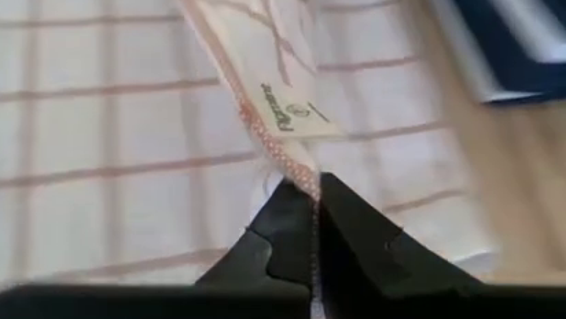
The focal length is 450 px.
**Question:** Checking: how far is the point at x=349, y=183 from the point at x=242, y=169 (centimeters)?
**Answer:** About 8.0 centimeters, straight-line.

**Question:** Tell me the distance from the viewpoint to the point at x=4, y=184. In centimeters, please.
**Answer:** Around 28.3 centimeters.

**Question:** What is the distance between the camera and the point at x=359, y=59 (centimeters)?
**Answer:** Approximately 38.1 centimeters.

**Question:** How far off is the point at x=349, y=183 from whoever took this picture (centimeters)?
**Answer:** 33.4 centimeters or so.

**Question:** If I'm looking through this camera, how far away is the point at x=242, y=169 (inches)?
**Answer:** The depth is 12.6 inches.

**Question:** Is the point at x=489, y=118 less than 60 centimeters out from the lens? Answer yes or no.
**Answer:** Yes

